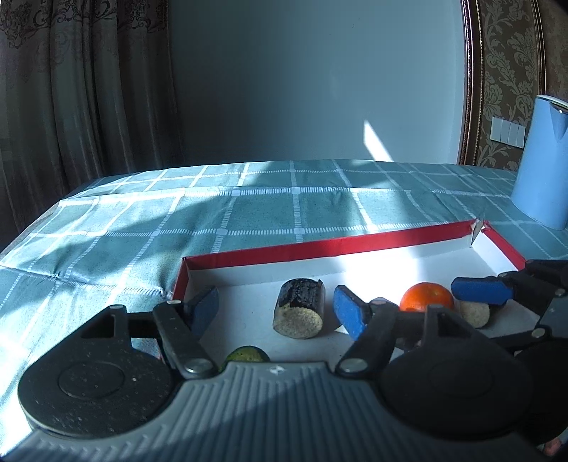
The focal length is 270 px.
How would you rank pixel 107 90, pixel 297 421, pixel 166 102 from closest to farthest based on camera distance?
1. pixel 297 421
2. pixel 107 90
3. pixel 166 102

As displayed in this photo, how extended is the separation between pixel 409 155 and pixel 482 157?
30.3 centimetres

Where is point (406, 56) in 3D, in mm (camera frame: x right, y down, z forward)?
(479, -621, 744)

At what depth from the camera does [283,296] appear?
17.1cm

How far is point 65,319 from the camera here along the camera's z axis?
0.180 metres

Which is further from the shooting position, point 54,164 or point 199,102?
point 199,102

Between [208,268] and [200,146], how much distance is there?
107.3 centimetres

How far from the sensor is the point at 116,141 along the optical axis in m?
0.782

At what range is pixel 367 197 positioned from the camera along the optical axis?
37.6 centimetres

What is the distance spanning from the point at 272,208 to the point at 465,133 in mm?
824

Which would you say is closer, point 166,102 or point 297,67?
point 297,67

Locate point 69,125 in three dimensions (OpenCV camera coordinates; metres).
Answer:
(-0.620, -0.297, 0.568)

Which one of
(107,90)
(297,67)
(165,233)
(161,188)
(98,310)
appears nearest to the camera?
(98,310)

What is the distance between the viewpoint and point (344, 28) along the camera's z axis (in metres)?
0.767

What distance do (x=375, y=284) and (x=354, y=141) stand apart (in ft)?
2.872

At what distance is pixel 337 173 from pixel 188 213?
0.270 m

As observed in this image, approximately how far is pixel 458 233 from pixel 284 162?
363 millimetres

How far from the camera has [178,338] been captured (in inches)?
2.87

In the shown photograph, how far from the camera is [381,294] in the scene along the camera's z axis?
0.207 m

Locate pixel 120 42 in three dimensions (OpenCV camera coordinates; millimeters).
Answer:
(-625, -729, 730)

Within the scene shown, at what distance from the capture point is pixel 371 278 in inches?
8.81

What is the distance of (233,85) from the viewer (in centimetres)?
99.0

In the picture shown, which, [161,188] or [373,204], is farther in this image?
[161,188]
